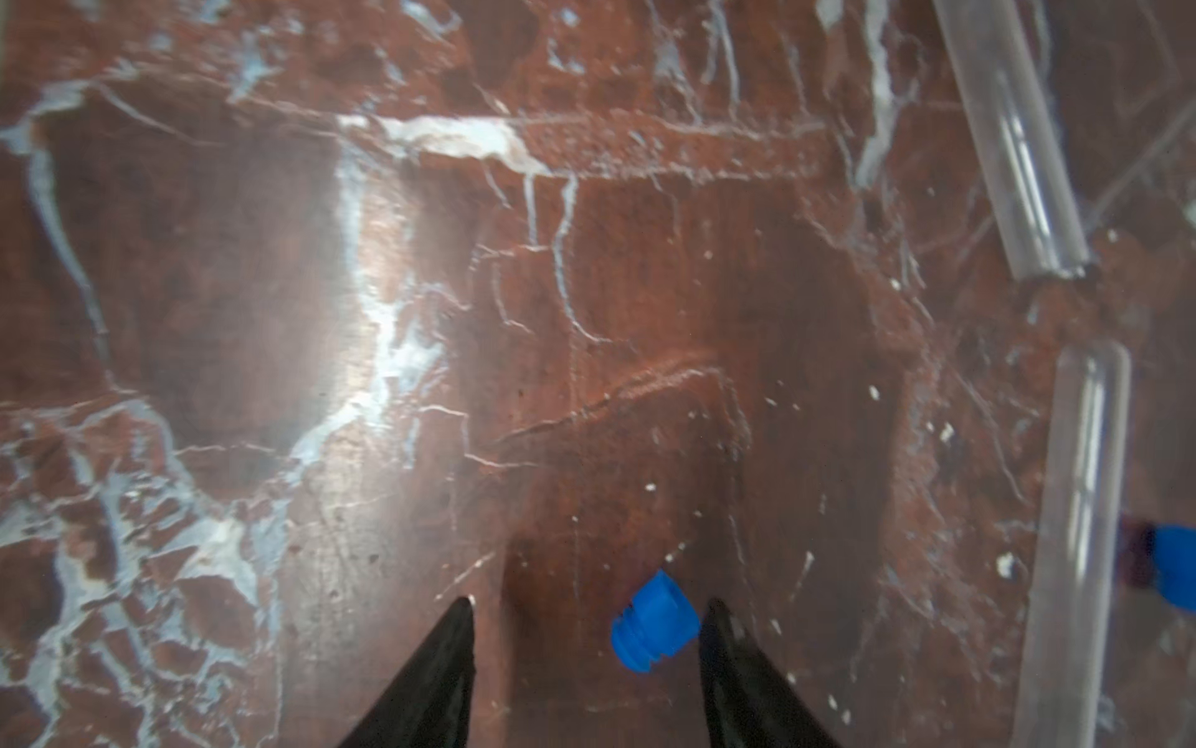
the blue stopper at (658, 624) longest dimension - 2.4 cm
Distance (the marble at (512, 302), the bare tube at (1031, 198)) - 14.8 cm
